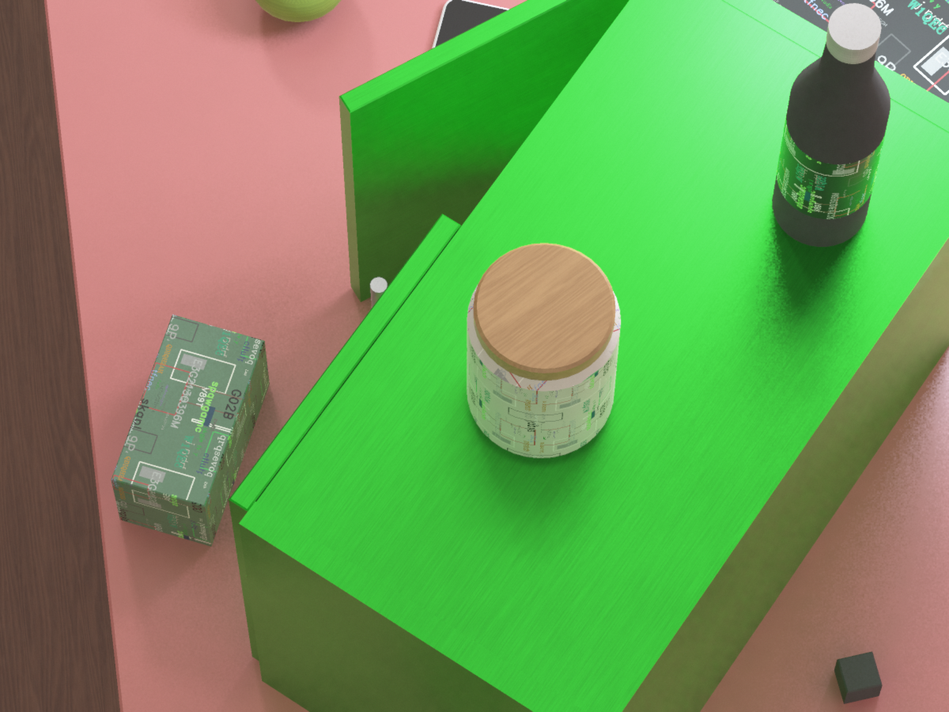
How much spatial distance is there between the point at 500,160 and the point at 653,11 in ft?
0.67

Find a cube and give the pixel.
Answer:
(858, 677)

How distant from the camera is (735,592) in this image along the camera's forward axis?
2.43 meters

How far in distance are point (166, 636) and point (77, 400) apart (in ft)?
3.46

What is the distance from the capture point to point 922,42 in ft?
9.07

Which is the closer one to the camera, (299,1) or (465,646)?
(465,646)

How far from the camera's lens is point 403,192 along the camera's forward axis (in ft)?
8.49

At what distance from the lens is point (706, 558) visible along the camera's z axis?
2.32 metres

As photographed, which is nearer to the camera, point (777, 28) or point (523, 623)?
point (523, 623)

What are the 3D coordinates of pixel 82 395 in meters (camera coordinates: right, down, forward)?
(-0.368, 0.037, 3.645)

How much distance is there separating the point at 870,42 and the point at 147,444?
632mm

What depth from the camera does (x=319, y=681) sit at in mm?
2513

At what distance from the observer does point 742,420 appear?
235.8 centimetres

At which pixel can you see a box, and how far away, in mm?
(190, 430), 2589 mm

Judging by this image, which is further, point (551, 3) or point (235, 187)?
point (235, 187)

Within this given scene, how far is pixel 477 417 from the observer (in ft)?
7.68

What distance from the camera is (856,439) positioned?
2.54 meters

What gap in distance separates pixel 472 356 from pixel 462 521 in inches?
4.57

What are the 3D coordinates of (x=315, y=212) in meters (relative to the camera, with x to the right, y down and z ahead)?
(-0.112, -0.101, 2.738)
